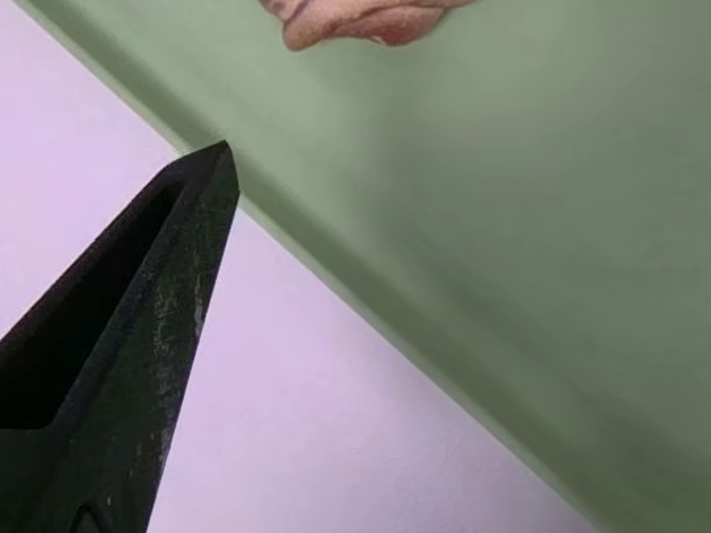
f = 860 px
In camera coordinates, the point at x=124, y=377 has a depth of 86 millimetres.
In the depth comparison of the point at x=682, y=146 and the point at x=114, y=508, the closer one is the point at x=114, y=508.
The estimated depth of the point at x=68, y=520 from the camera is 76 millimetres.
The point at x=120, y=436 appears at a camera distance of 86 millimetres.
